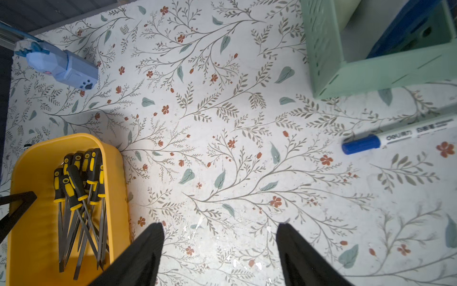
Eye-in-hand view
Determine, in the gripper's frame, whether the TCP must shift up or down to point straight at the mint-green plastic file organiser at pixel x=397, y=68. up
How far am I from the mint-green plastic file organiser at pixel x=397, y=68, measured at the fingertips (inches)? 9.0 inches
